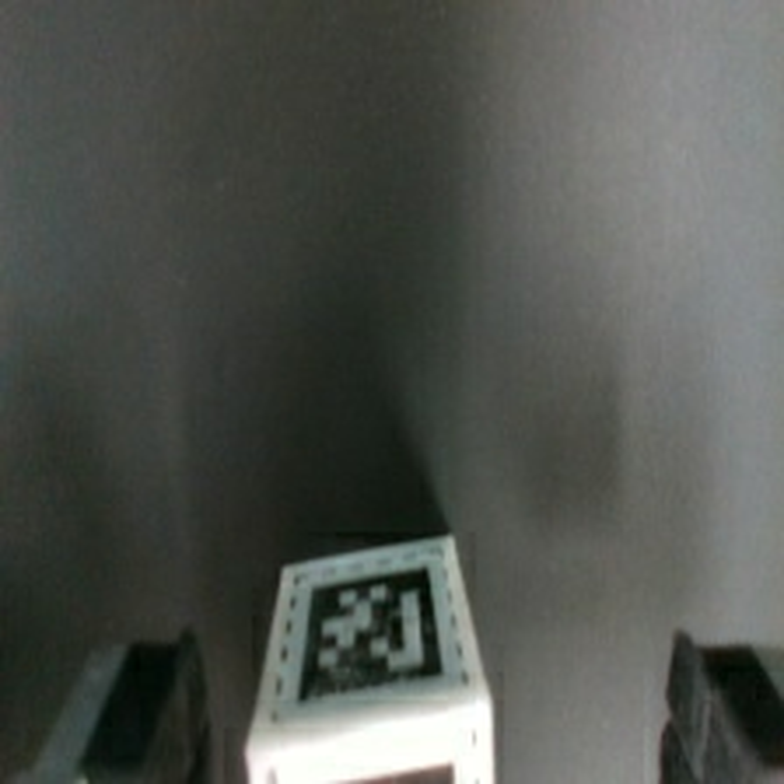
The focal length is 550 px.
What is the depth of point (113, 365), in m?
0.093
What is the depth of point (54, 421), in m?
0.094
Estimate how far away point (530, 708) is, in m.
0.107
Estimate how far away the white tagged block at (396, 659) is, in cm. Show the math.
Real size ≈ 3.0 cm
Endpoints: (267, 659), (477, 659)
Size in pixels = 477 − 267 = 210 px
Depth = focal length × real size ÷ size in pixels = 550 × 3.0 ÷ 210 = 7.9 cm
